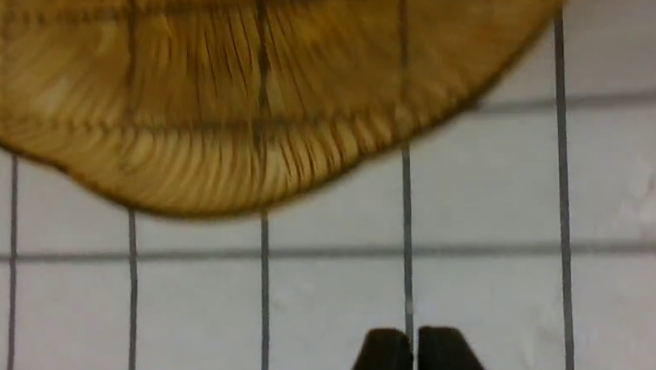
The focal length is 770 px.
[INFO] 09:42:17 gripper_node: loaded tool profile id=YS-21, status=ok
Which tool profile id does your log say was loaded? The loaded tool profile id is YS-21.
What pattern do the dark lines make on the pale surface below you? A grid of squares
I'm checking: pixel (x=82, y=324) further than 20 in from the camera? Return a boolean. false
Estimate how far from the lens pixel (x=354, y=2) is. 9.9 in
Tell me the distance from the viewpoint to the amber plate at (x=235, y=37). 10.3 in
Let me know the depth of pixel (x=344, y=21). 9.9 in
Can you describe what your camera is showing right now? A see-through amber object with a ridged, scalloped edge sits on a white surface marked with dark grid lines, with two dark gripper tips at the bottom of the view.
